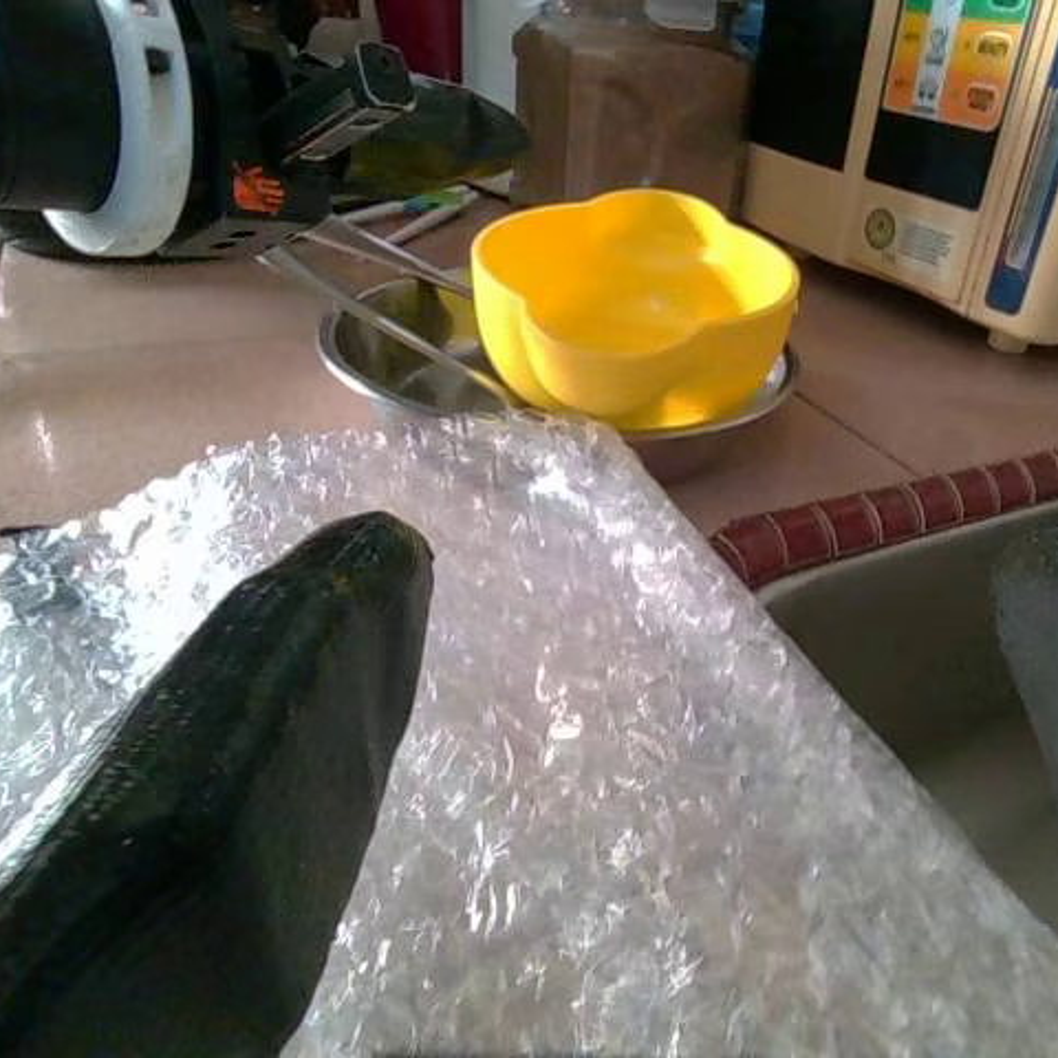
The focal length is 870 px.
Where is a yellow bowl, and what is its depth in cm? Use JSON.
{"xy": [633, 309], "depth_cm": 33.1}
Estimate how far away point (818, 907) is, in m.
0.125
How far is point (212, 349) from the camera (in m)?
0.339
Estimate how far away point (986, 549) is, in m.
0.316
